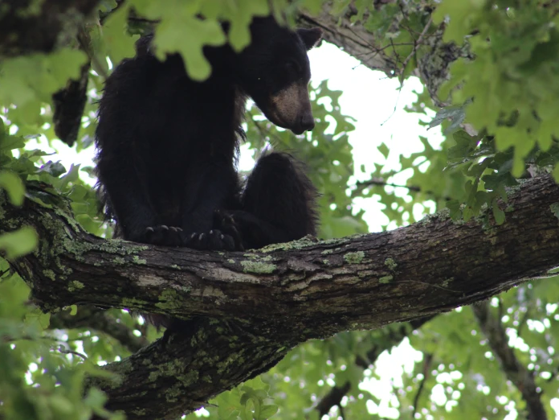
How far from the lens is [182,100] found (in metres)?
11.1

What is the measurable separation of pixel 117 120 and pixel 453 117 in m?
4.15

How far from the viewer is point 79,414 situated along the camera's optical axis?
10.8 feet

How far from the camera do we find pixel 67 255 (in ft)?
24.7

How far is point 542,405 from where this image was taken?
614 inches

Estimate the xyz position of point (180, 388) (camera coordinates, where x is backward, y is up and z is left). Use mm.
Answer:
(-8516, -1120, 625)

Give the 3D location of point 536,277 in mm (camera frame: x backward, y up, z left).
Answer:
(-7652, -380, -1457)

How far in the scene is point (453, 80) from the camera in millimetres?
5179

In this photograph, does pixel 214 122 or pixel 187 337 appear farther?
pixel 214 122

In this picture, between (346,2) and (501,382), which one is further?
(501,382)

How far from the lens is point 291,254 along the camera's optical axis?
794cm

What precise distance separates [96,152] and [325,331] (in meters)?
3.07

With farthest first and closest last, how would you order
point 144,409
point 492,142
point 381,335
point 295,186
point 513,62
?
point 381,335 > point 295,186 > point 144,409 > point 492,142 > point 513,62

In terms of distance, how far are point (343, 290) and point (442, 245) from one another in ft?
2.04

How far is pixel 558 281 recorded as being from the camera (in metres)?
15.6

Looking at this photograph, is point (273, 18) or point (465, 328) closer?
point (273, 18)

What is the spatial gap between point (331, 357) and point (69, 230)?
7.36 m

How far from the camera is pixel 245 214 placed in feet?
33.9

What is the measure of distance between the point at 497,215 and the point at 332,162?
33.5 feet

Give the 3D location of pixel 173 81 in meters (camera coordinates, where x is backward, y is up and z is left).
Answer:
(-10.87, 1.03, 0.86)

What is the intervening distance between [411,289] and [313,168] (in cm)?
880

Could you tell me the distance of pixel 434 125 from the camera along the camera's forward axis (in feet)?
22.4

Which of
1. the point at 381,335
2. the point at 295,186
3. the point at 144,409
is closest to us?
the point at 144,409
